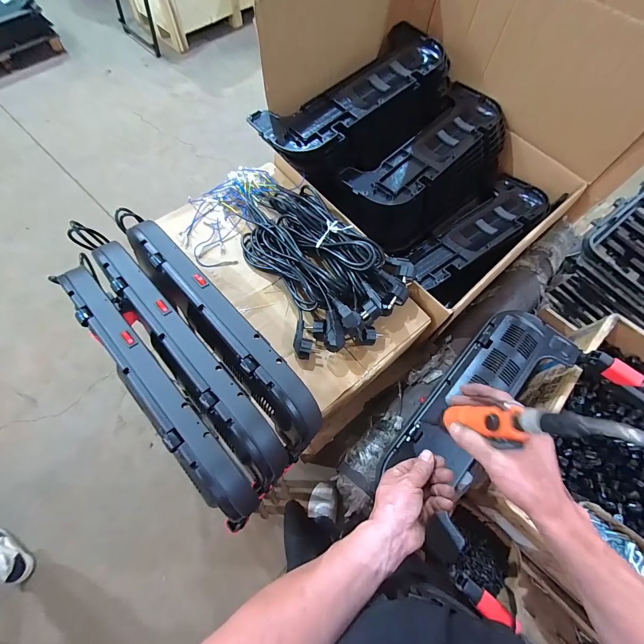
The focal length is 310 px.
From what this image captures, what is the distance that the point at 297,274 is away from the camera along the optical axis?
59.5cm

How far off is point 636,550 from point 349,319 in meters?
0.76

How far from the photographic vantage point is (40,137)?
1.85m

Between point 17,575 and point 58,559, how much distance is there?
0.375 ft

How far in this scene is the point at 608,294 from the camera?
136.1 cm

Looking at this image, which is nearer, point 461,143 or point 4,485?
point 461,143

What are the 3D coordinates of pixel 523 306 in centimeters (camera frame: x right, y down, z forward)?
(45.8, -3.5, 70.6)

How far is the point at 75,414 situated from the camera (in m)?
1.41

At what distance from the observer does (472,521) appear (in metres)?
0.67

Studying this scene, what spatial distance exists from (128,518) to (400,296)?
1538mm

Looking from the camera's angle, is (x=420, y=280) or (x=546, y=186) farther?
(x=546, y=186)

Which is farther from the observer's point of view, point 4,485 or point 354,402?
point 4,485

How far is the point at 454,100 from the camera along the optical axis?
80.2 centimetres

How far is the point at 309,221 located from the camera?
610 mm

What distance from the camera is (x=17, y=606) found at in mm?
1121

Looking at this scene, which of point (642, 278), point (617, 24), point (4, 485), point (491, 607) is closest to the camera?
point (491, 607)

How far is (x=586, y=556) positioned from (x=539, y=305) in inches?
21.61

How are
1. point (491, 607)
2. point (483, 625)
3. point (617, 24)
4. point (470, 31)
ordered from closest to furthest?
point (483, 625) → point (491, 607) → point (617, 24) → point (470, 31)

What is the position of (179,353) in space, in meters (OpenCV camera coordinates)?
(-0.203, 0.044, 0.440)

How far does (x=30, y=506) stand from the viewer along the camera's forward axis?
1.24m

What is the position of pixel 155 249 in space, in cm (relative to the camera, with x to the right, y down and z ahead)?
(-27.1, -11.8, 50.6)

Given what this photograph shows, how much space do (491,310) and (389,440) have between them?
14.61 inches

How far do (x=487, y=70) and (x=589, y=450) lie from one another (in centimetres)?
93.4
